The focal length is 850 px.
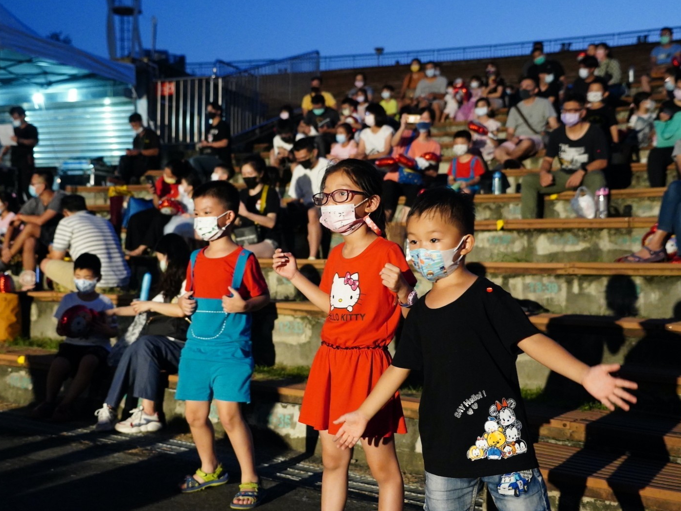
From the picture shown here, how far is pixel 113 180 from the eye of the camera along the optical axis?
47.0 ft

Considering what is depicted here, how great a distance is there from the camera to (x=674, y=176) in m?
9.47

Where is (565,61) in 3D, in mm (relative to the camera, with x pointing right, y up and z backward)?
(6401, 5505, -24398)

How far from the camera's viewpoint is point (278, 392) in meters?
6.16

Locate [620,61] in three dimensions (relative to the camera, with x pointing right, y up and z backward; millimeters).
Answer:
(7727, 5358, -23745)

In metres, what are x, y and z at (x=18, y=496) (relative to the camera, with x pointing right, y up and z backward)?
(-1.90, -1.42, -4.95)

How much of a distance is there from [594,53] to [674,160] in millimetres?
9688

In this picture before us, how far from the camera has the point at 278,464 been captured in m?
5.76

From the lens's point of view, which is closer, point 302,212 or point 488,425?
point 488,425

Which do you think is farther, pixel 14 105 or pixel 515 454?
pixel 14 105

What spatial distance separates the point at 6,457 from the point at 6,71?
13375mm

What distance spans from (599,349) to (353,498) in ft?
6.89

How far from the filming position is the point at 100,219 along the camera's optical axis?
9374 mm

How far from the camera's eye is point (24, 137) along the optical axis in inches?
547

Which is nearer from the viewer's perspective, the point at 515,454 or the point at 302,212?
the point at 515,454

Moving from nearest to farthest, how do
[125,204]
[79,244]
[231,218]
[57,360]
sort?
[231,218]
[57,360]
[79,244]
[125,204]

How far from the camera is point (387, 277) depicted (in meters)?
3.72

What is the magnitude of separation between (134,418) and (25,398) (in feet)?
5.19

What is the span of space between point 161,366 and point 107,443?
29.5 inches

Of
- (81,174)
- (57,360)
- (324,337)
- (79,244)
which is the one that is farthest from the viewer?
(81,174)

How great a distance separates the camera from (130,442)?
6293 millimetres

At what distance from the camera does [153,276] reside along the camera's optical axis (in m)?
9.51

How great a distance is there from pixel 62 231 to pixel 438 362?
686 centimetres
